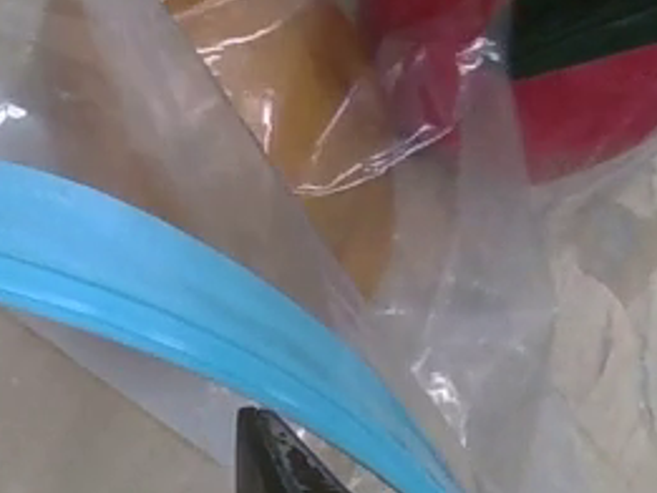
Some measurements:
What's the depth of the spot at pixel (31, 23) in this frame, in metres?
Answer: About 0.220 metres from the camera.
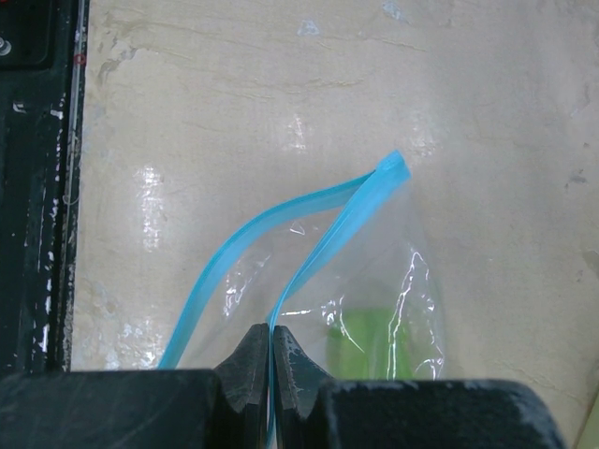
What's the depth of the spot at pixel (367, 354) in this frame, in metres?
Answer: About 0.270 metres from the camera.
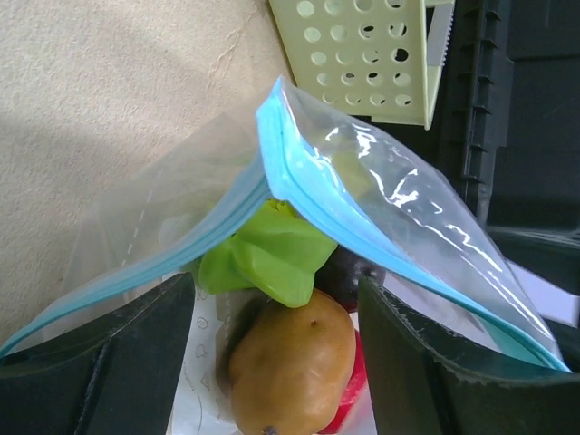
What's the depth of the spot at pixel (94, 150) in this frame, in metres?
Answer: About 0.127 metres from the camera.
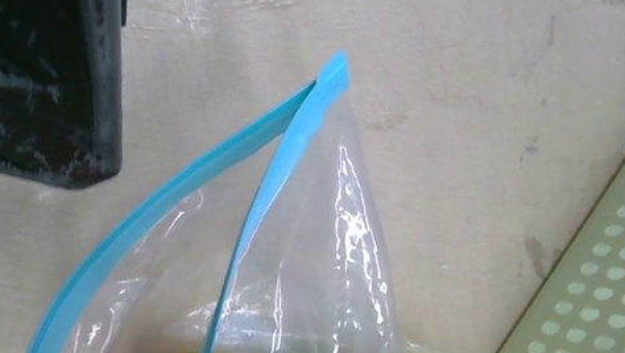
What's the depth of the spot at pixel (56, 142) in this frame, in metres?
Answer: About 0.082 metres from the camera.
